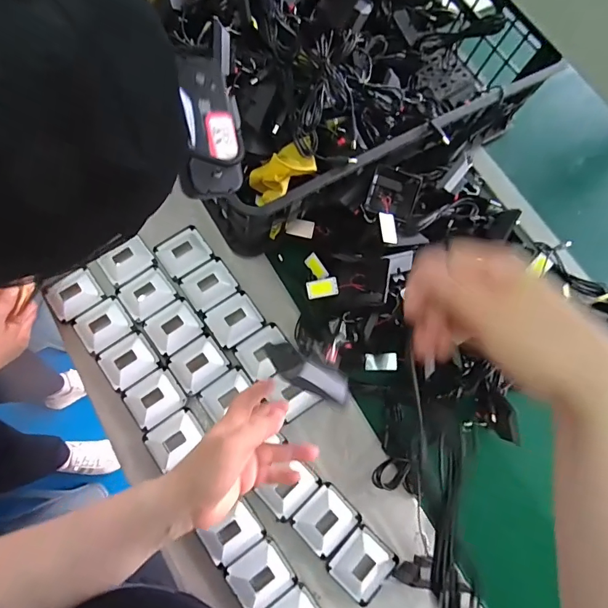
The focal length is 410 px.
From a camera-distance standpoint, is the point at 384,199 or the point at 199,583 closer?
the point at 199,583

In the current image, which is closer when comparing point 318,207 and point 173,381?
point 173,381

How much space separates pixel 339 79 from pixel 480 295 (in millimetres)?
416

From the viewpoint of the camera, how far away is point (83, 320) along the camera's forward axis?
0.58 meters

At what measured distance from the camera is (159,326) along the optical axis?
0.59 metres

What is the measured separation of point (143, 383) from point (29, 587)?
1.091 feet

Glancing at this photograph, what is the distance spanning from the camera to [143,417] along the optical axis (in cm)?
55.5

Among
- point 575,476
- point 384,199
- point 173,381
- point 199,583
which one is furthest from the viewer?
point 384,199

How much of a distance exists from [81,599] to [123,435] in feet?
0.98

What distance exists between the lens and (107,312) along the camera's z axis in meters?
0.58

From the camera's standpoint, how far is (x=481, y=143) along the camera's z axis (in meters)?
0.83

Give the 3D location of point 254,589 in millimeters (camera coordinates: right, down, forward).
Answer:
(-66, 370, 518)

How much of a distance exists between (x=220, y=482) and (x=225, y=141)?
0.881 ft

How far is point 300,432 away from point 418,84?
0.67 metres

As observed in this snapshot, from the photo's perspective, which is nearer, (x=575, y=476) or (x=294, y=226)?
(x=575, y=476)

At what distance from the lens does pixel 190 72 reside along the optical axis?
309 millimetres

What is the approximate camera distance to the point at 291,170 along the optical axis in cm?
60.5

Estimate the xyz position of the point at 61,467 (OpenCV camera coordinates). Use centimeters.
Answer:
(-68.0, 45.9, 104.5)

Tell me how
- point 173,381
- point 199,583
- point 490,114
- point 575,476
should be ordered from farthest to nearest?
1. point 490,114
2. point 173,381
3. point 199,583
4. point 575,476

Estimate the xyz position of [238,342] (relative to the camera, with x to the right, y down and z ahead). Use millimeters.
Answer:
(-103, 59, 617)

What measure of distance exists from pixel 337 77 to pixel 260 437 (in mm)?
472

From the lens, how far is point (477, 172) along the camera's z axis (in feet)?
2.66

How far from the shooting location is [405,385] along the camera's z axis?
65.3 centimetres
